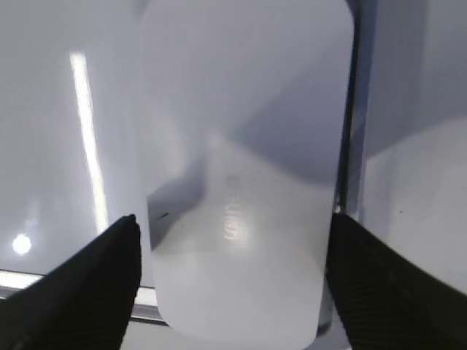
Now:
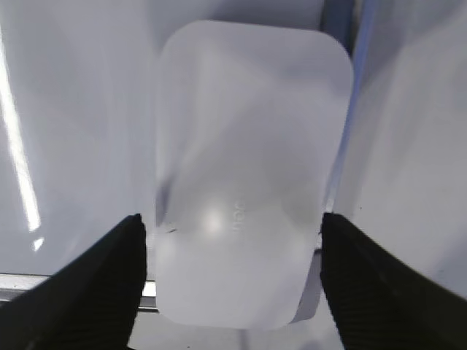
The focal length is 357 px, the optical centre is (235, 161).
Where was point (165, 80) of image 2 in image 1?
[150, 48]
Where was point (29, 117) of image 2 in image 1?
[47, 112]
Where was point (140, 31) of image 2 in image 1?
[143, 17]
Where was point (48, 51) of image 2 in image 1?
[62, 45]
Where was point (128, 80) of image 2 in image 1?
[134, 69]
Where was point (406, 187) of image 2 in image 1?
[457, 186]
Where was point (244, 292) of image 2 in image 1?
[251, 301]
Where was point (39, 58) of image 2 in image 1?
[54, 53]
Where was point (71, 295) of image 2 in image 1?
on the gripper
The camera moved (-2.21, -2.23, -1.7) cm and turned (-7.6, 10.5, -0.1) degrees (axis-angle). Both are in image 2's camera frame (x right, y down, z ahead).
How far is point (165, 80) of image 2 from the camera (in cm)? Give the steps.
Match in image 1: (150, 48)
Lens distortion: small
Corrected for the turn = (150, 48) rotated by (7.6, -10.5, 0.1) degrees = (70, -17)
Disparity in y = -17 - 80 = -97 px
Pixels from centre = -17 - 161 = -178 px
Depth = (focal length * move down - pixels from centre * move ahead) / disparity = (357 * (-2.23) - (-178) * (-1.7)) / (-97) = (-796.11 - 302.6) / (-97) = -1098.71 / (-97) = 11.3 cm
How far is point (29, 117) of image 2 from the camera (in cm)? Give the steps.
Match in image 1: (47, 112)
Lens distortion: small
Corrected for the turn = (47, 112) rotated by (7.6, -10.5, 0.1) degrees = (-54, 52)
Disparity in x = -54 - 29 = -83 px
Pixels from centre = -54 - 235 = -289 px
Depth = (focal length * move right - pixels from centre * move ahead) / disparity = (357 * (-2.21) - (-289) * (-1.7)) / (-83) = (-788.97 - 491.3) / (-83) = -1280.27 / (-83) = 15.4 cm
